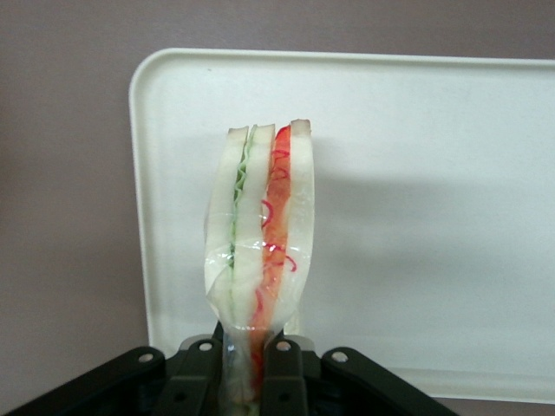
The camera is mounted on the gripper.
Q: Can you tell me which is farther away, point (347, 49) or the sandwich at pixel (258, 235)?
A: point (347, 49)
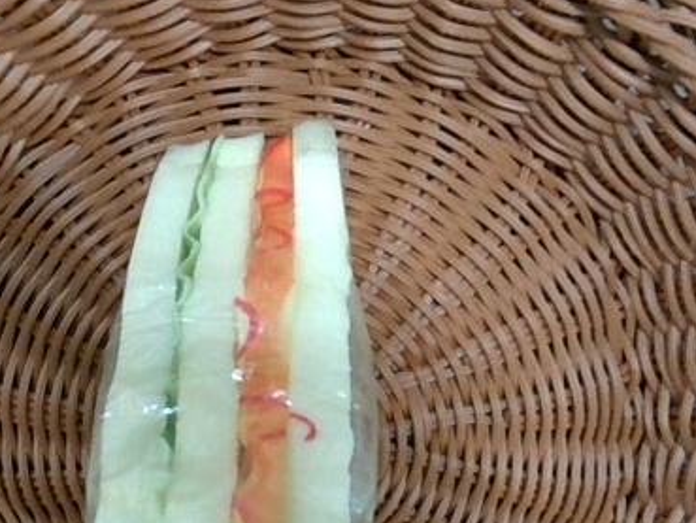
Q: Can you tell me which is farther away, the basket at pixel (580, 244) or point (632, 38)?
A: the basket at pixel (580, 244)
